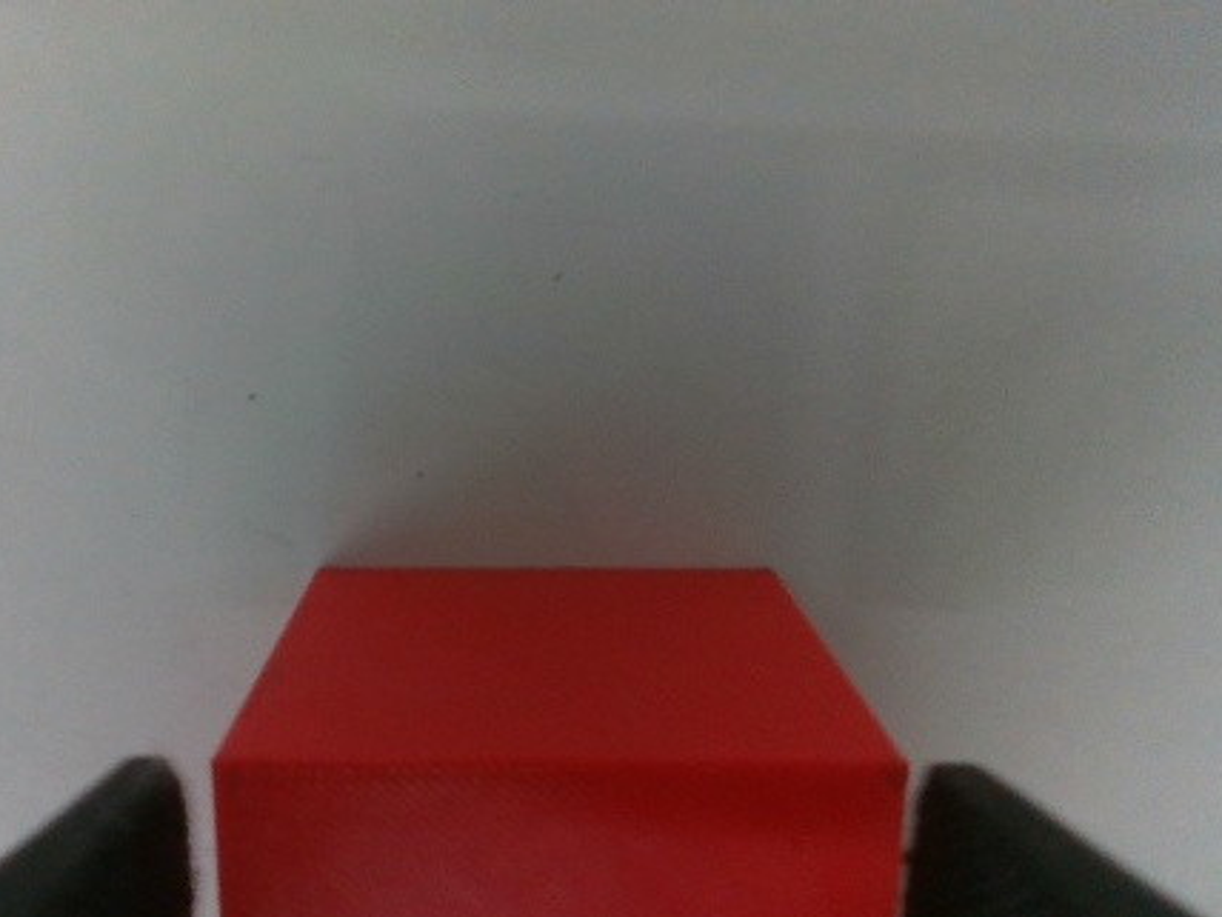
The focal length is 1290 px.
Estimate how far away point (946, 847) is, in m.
0.108
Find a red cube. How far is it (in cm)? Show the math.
Position in the image: (561, 769)
Edges: (215, 798), (903, 798)
Size in pixels = 903 - 215 = 688 px
Actual size ~ 5.0 cm
Depth = focal length * actual size / size in pixels = 1290 * 5.0 / 688 = 9.4 cm
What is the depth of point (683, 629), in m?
0.119
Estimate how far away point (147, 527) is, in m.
0.137
